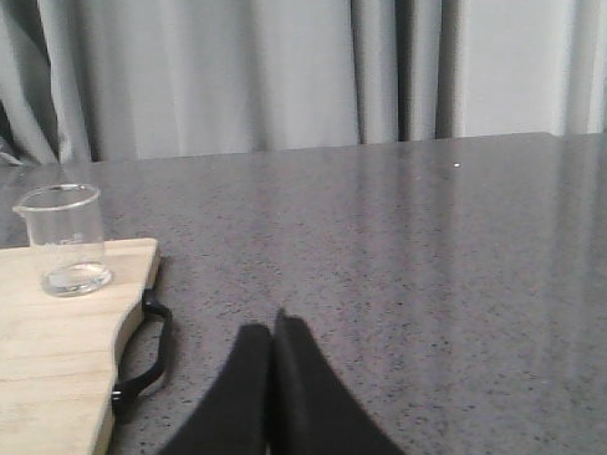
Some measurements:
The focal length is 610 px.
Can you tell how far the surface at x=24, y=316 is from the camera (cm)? The estimated depth of the surface at x=24, y=316 from the camera is 36.1 centimetres.
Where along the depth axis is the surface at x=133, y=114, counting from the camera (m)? The camera is separated from the surface at x=133, y=114 by 0.783 metres.
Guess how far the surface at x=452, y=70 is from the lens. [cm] Relative to the camera, the surface at x=452, y=70 sits at a depth of 77.4 centimetres.
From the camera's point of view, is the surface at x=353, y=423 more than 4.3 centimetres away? Yep
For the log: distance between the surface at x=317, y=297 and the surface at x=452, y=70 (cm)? Measured point to point, the surface at x=317, y=297 and the surface at x=452, y=70 are 47.6 centimetres apart.
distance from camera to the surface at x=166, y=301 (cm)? The depth of the surface at x=166, y=301 is 41.1 centimetres.
